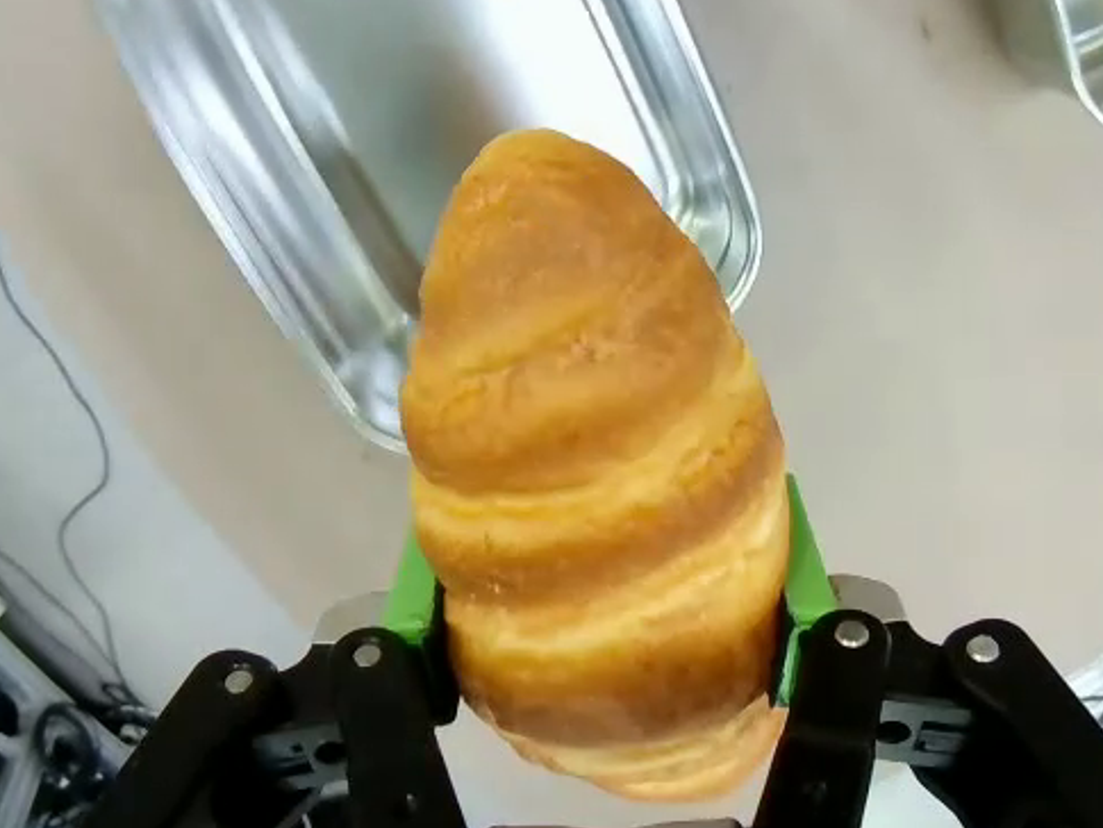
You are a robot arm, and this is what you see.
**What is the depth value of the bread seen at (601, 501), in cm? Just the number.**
10.3

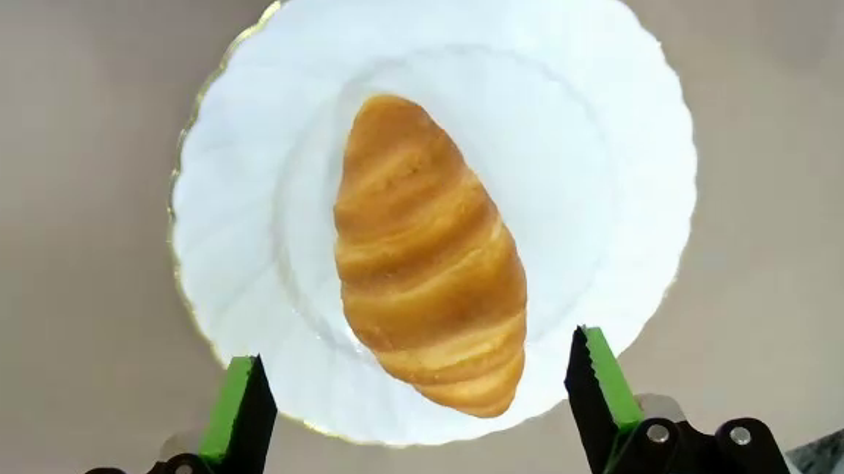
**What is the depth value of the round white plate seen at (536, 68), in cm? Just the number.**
19.0

